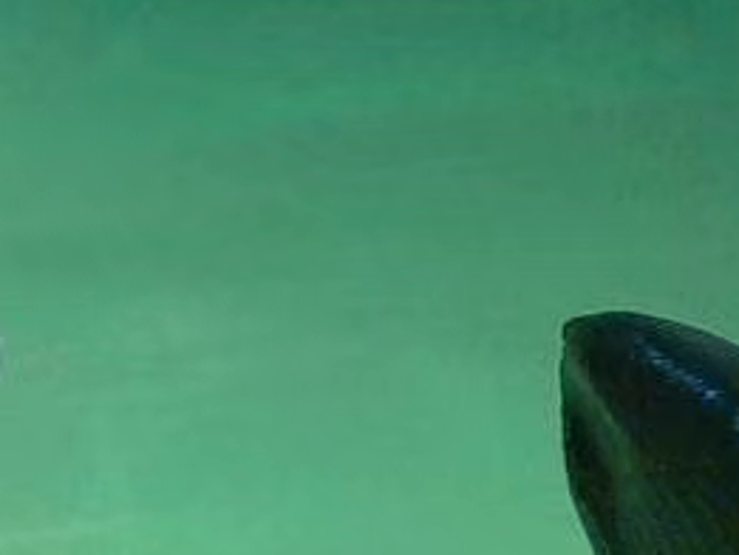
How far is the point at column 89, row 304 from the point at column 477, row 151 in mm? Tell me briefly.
Somewhere around 150 mm.
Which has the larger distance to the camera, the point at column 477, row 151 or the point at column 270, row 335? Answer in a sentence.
I'd go with the point at column 477, row 151.
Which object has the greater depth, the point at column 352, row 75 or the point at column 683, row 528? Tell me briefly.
Farther: the point at column 352, row 75
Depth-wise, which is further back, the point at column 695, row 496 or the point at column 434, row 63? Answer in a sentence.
The more distant is the point at column 434, row 63.
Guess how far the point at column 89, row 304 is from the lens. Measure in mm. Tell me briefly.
Depth: 326 mm.
